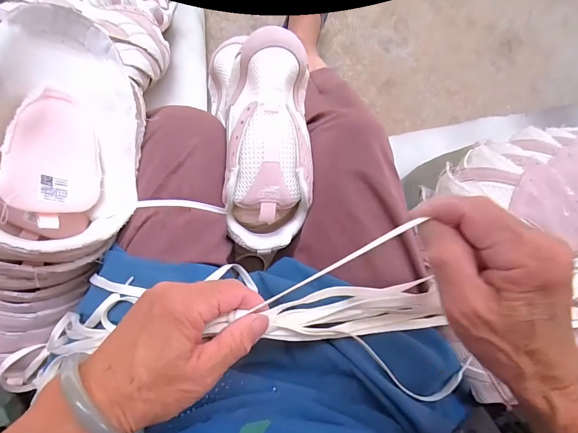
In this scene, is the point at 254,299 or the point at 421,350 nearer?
the point at 254,299

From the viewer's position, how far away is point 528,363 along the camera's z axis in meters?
0.186

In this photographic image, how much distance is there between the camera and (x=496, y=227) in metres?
0.181

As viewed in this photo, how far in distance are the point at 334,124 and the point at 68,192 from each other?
27.3cm

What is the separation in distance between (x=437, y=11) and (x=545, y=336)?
0.855 m

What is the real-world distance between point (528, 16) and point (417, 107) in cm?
35.5

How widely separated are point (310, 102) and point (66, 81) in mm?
292

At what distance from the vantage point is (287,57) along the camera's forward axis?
1.086 ft

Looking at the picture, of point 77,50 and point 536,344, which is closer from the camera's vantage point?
point 536,344

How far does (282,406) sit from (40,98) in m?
0.324

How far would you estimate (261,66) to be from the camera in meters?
0.328

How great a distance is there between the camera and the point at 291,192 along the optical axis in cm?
34.4

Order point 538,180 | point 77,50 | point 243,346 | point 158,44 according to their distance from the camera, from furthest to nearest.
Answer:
1. point 158,44
2. point 538,180
3. point 77,50
4. point 243,346

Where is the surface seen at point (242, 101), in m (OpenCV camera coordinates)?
(-0.048, -0.118, 0.347)

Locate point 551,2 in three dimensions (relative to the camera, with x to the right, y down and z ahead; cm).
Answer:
(60.5, -49.6, 83.2)

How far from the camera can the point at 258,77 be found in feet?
1.089

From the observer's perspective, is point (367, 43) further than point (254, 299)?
Yes

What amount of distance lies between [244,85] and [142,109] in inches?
4.17

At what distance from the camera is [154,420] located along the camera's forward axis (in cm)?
18.4

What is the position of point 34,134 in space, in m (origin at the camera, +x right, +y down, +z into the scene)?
(-0.219, -0.070, 0.279)

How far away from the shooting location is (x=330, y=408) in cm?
27.2

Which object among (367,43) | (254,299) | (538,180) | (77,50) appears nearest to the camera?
(254,299)

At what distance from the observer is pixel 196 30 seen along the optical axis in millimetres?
695
